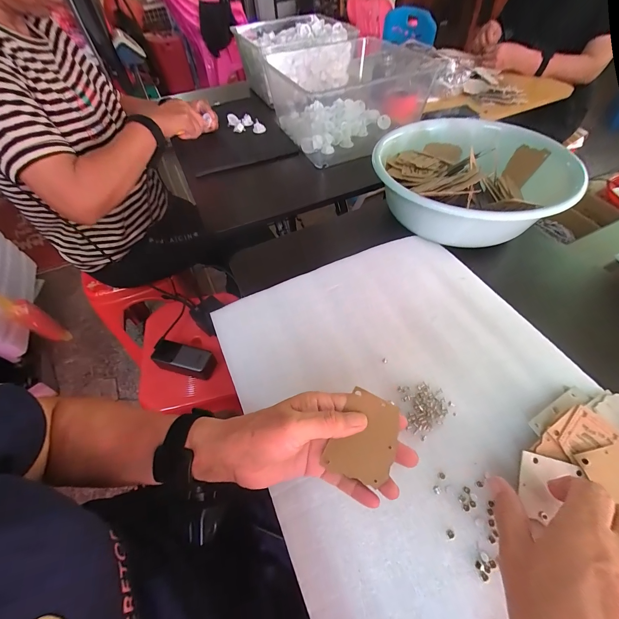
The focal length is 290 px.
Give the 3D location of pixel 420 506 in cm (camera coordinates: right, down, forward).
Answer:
(10.3, 18.3, 26.4)

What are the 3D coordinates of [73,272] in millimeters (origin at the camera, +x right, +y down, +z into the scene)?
(-1313, -203, 1621)

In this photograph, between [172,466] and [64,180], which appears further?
[64,180]

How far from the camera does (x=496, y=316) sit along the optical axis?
38.5 centimetres

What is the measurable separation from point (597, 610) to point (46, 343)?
5.704 feet

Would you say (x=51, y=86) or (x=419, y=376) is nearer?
(x=419, y=376)

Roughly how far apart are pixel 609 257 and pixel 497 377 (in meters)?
0.421

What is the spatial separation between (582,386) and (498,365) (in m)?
0.084

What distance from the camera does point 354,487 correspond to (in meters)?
0.252

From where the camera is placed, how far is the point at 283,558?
345 millimetres

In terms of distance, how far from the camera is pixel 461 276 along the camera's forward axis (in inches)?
16.90

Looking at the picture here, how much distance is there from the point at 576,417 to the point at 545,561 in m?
0.153

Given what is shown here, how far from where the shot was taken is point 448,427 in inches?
11.93

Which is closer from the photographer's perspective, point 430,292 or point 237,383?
point 237,383

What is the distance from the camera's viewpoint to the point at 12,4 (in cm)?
53.3

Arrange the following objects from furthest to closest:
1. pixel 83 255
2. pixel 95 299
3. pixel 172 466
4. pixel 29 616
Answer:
pixel 95 299, pixel 83 255, pixel 172 466, pixel 29 616

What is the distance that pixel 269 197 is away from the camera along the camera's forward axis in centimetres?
77.1

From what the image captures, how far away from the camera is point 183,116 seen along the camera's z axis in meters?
0.622

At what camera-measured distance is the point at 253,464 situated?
0.234 meters

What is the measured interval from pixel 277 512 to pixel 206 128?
32.77 inches

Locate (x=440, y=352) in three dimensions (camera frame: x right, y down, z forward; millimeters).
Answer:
(162, 54, 356)

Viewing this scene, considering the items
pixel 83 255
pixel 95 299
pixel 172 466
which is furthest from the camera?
pixel 95 299

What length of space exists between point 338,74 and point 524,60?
0.652m
